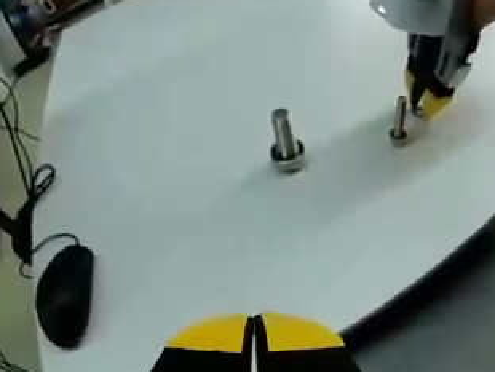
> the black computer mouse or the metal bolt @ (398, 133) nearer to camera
the black computer mouse
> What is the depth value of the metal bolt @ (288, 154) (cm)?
roughly 33.5 cm
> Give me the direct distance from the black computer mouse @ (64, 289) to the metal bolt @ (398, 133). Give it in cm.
roughly 37.7 cm
